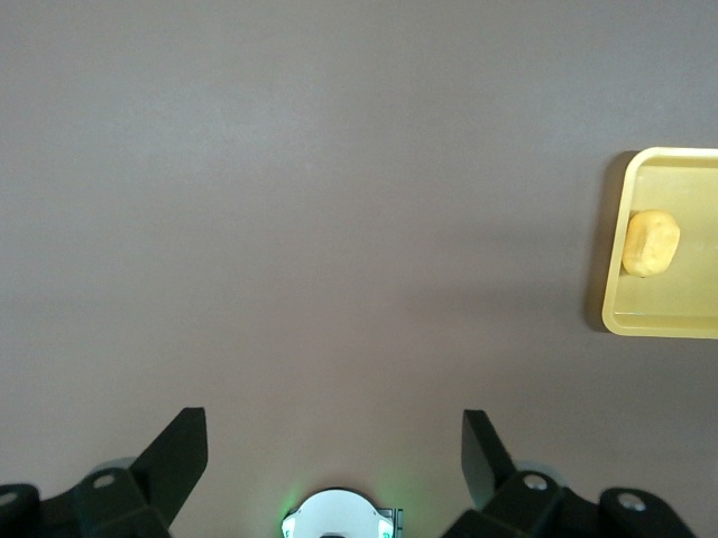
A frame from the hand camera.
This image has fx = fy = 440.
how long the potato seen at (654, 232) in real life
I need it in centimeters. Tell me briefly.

9 cm.

